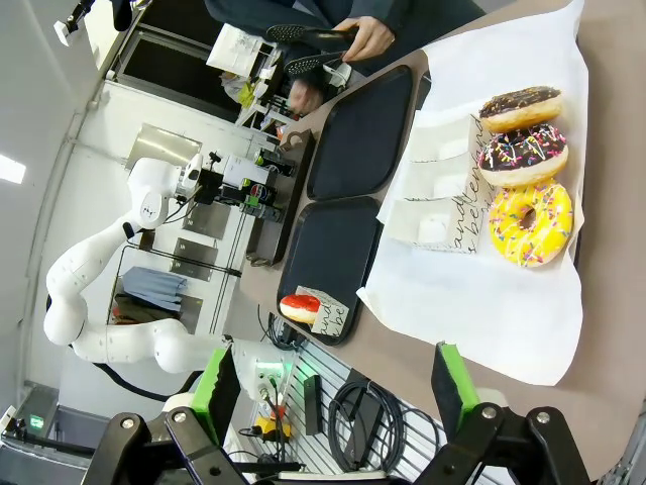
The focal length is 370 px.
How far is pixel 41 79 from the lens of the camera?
2331mm

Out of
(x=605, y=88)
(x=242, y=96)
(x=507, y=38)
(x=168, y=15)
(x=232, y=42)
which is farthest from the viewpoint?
(x=168, y=15)

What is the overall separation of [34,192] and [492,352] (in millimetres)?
4203

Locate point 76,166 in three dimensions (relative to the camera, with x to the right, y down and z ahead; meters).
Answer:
(-2.963, -0.999, 3.595)

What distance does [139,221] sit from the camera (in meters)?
0.829

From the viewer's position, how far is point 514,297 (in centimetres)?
32.4

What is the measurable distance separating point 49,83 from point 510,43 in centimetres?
378.5

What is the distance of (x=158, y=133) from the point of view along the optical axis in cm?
401.3

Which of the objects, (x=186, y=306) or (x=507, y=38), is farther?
(x=186, y=306)

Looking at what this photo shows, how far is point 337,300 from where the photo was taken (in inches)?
25.19

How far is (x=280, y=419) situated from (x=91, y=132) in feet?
13.945

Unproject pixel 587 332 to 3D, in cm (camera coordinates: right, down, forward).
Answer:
(22.8, 7.2, 25.2)

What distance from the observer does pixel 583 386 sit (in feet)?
0.783

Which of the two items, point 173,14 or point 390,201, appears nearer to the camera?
point 390,201

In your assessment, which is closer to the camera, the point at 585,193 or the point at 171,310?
the point at 585,193

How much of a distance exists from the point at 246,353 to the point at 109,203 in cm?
369.8

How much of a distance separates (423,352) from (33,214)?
4195 millimetres

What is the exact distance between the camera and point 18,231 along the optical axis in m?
2.796

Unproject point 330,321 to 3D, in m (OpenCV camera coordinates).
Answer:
(0.011, 0.115, 0.577)

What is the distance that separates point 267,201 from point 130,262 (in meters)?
3.643

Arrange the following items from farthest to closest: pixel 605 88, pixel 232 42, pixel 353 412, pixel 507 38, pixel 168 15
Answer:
pixel 168 15 > pixel 232 42 > pixel 353 412 > pixel 507 38 > pixel 605 88

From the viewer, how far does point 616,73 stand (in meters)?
0.255

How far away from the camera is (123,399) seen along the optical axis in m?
3.839
